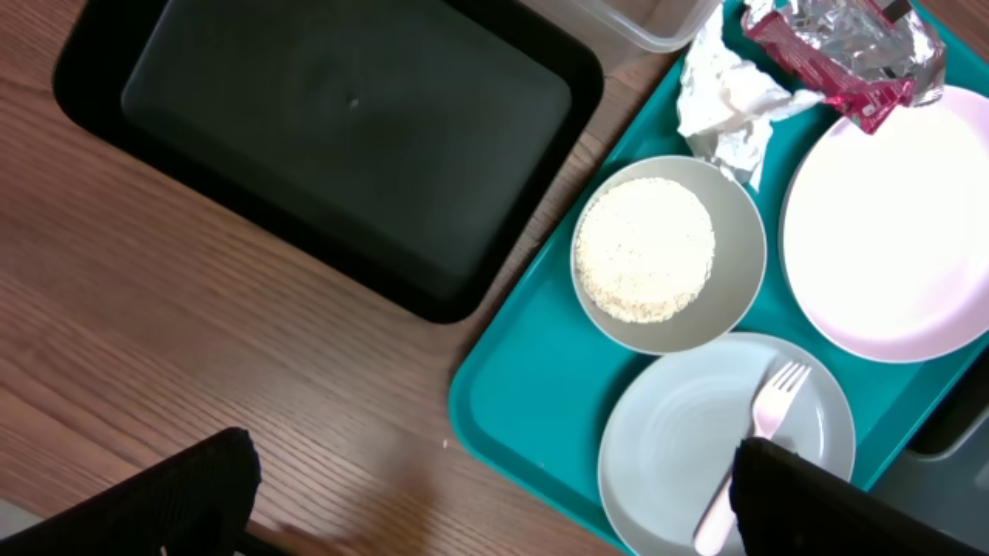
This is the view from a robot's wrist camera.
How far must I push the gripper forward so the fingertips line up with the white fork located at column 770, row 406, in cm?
Roughly 21 cm
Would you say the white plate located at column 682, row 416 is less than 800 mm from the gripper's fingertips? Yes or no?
Yes
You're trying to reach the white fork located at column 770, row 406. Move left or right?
Right
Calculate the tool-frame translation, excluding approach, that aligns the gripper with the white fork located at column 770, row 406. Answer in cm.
Right by 20 cm and down by 17 cm
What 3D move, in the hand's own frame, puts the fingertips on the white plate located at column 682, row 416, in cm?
Right by 13 cm, down by 17 cm and forward by 21 cm
